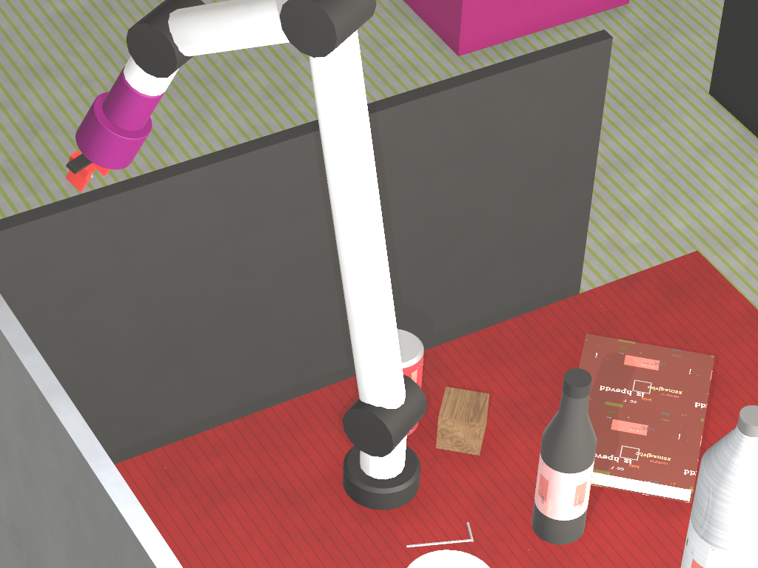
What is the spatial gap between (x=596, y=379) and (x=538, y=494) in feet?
0.81

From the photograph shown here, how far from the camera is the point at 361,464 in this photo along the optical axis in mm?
2628

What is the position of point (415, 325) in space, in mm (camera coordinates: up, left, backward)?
(-57, -50, -3194)

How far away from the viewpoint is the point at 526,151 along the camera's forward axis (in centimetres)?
309.2

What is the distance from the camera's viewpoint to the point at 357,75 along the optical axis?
2.31 m

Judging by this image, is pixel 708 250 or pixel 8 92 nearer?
pixel 708 250

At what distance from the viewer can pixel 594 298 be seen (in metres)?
2.92

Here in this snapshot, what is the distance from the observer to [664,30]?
4.78 m

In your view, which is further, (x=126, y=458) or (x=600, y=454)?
(x=126, y=458)

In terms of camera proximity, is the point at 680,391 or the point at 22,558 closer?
the point at 22,558

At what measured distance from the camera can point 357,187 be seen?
2.38 m

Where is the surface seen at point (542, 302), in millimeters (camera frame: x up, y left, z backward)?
(-26, -233, -3308)

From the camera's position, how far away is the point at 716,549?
2.40 meters

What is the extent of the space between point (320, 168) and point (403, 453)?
1.509 ft

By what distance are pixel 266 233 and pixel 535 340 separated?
36.8 centimetres

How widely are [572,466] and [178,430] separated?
0.73 m

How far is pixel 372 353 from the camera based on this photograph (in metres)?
2.51
